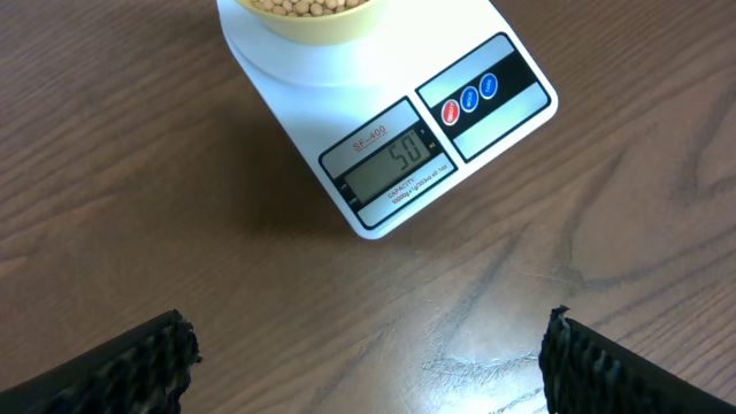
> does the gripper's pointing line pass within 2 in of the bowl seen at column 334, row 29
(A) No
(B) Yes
A
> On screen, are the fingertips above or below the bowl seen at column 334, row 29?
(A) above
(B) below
B
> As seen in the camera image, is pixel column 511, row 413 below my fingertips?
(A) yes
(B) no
A
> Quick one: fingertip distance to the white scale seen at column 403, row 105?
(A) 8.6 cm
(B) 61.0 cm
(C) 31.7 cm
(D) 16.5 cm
D
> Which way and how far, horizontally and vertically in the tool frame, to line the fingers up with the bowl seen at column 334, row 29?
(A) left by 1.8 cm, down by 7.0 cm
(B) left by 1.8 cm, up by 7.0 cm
B
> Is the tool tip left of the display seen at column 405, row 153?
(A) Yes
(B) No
A
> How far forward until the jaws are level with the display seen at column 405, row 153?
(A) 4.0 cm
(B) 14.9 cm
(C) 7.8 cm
B
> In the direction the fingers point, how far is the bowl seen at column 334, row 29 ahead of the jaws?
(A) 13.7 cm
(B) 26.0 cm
A
